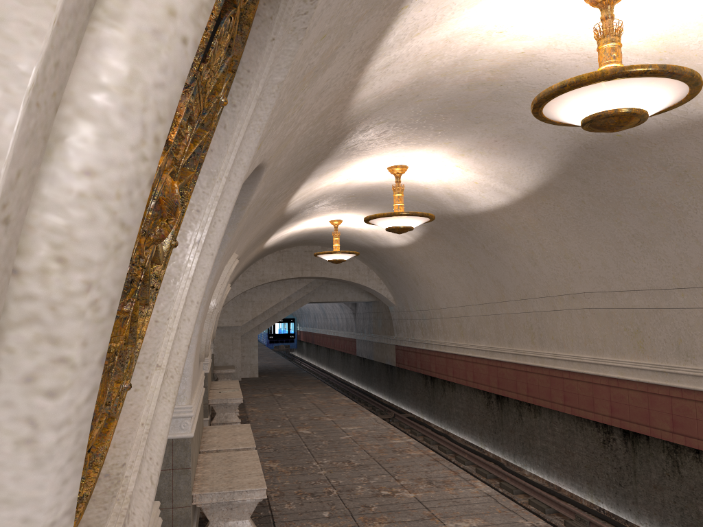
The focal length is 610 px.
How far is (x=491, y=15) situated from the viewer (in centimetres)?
409

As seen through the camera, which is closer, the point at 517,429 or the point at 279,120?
the point at 279,120

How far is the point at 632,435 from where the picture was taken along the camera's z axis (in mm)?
8252

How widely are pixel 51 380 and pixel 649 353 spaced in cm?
850

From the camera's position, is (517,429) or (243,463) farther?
(517,429)

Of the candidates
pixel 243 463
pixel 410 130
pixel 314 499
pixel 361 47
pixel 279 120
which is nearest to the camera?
pixel 279 120

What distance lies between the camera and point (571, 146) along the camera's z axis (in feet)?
22.0

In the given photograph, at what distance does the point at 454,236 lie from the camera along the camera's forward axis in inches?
454

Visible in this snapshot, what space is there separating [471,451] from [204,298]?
9.48m

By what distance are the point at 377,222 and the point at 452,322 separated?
6.44 meters

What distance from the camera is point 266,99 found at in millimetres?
1253

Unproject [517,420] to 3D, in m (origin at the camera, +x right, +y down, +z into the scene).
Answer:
(3.13, 2.96, 11.49)

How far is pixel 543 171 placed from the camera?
7548 millimetres

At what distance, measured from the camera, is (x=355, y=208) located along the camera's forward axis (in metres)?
12.0

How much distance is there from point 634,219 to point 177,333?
6940 millimetres

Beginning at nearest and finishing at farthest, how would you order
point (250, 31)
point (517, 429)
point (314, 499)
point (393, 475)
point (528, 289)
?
point (250, 31)
point (314, 499)
point (393, 475)
point (528, 289)
point (517, 429)

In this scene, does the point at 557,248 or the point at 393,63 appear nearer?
the point at 393,63

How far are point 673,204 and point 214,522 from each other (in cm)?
550

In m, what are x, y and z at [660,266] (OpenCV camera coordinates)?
(3.64, 0.04, 7.18)

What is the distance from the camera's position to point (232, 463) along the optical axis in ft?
19.6

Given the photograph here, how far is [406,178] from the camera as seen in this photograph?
9.32 m

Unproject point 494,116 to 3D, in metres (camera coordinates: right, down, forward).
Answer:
(1.53, -1.56, 6.49)

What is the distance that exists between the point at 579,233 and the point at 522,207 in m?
0.93
